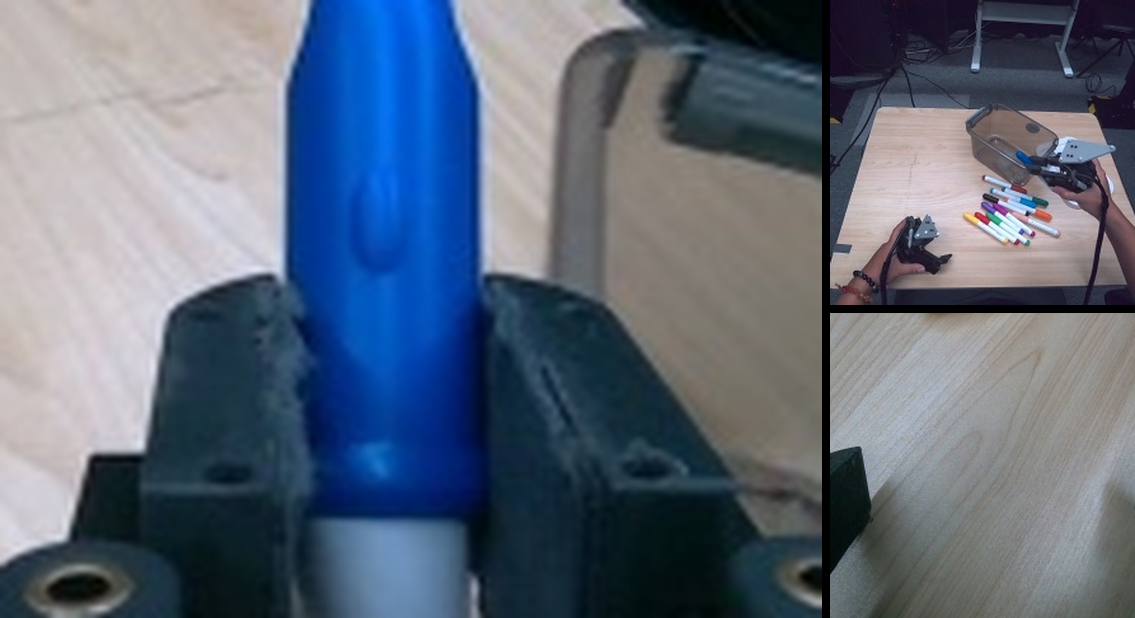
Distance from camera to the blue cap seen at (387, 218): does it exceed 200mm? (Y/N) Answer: N
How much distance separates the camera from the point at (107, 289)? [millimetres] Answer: 401
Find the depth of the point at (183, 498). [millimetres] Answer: 72
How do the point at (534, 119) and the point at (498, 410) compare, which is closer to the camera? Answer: point at (498, 410)
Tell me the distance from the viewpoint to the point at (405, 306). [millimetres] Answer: 103
